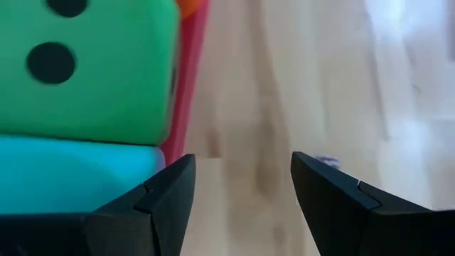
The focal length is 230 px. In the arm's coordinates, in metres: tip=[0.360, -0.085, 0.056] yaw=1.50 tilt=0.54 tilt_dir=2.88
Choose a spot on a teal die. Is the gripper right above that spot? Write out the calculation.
Teal die: pixel (71, 174)
Spot straight below the gripper: (230, 166)
Offset right in the picture ≈ -0.069 m
Offset up in the picture ≈ -0.003 m
Picture right, in the arm's axes = (cos(yaw), sin(yaw)) = (cos(1.50), sin(1.50)) = (0.071, 0.997)
Picture up, in the arm's axes = (-sin(yaw), cos(yaw)) = (-0.997, 0.071)
Move = offset right * picture right + offset up * picture up = -0.069 * (0.071, 0.997) + (-0.003) * (-0.997, 0.071) = (-0.002, -0.069) m
Target = tip + move = (0.360, -0.085) + (-0.002, -0.069) = (0.358, -0.154) m
Length of the move = sqrt((-0.002)^2 + (-0.069)^2) = 0.069 m
Lined up (within 0.02 m)? 0.069 >= 0.02, so no
